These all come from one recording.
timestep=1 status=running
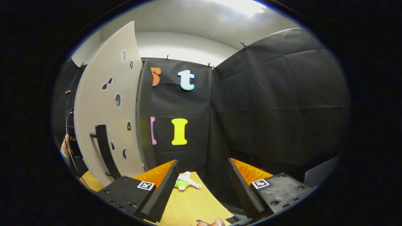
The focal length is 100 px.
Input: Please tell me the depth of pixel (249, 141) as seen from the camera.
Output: I'd say 64.1 centimeters.
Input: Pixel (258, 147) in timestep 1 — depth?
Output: Around 56.6 centimeters.
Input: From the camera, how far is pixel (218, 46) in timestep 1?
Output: Somewhere near 139.2 centimeters.
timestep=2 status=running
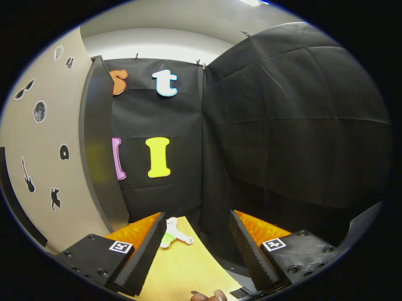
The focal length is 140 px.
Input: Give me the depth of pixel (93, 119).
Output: Close to 32.4 centimeters.
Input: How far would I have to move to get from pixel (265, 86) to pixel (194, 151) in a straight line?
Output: I'd say 71.6 centimeters.
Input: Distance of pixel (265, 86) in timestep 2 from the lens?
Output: Pixel (265, 86) in timestep 2 sits about 51.1 centimeters away.
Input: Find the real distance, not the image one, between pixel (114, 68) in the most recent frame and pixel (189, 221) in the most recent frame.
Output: Close to 156.7 centimeters.
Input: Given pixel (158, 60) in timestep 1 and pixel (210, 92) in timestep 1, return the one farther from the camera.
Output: That would be pixel (210, 92) in timestep 1.
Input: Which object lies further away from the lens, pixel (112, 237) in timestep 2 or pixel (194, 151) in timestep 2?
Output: The farther one is pixel (194, 151) in timestep 2.
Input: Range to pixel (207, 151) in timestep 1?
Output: That's 113.0 centimeters.
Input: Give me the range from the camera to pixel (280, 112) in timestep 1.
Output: Somewhere near 44.7 centimeters.
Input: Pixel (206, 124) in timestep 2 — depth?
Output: 101.1 centimeters or so.
